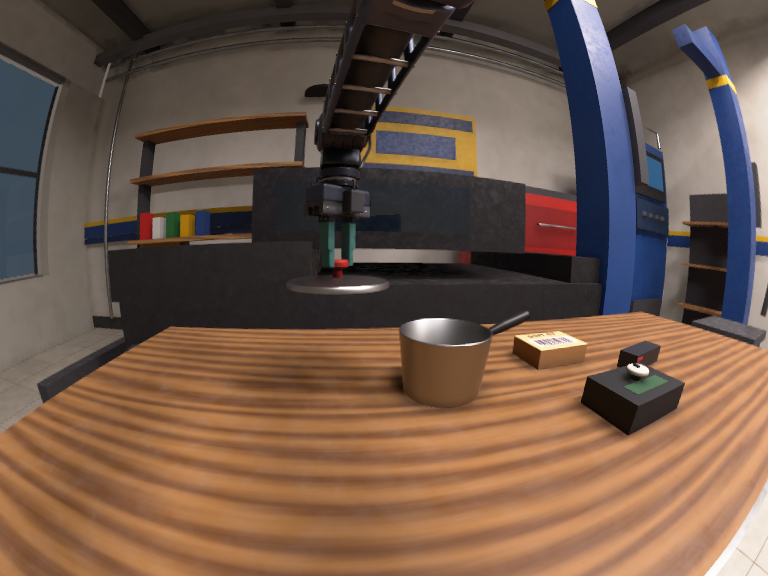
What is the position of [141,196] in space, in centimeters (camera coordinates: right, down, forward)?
(-258.3, -97.5, 239.8)

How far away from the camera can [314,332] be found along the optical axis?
0.91 meters

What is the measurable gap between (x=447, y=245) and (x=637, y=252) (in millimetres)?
2874

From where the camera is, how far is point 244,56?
9.650 feet

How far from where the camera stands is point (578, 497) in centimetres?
24.1

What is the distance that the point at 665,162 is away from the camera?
2.88 m

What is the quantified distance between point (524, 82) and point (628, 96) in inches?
127.53

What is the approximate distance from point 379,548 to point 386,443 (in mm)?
179

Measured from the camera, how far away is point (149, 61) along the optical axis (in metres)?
2.66

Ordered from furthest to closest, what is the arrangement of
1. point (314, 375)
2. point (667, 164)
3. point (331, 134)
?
point (667, 164), point (314, 375), point (331, 134)

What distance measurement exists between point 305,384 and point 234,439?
211 mm

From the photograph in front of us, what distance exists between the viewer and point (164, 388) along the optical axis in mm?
468

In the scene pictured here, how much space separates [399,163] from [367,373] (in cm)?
323.8

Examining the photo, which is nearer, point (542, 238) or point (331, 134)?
point (331, 134)

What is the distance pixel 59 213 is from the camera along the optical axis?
227.0cm

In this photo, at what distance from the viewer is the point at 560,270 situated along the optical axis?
136.5cm

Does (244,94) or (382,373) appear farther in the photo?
(244,94)

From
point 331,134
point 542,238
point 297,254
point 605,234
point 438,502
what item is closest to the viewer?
point 438,502

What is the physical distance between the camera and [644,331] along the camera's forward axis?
0.84 metres

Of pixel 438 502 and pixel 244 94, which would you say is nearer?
pixel 438 502

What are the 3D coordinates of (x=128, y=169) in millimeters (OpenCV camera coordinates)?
(-3553, -1648, 2922)

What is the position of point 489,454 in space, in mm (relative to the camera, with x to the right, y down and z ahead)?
(143, 226, 351)

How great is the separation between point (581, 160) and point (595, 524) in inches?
69.39
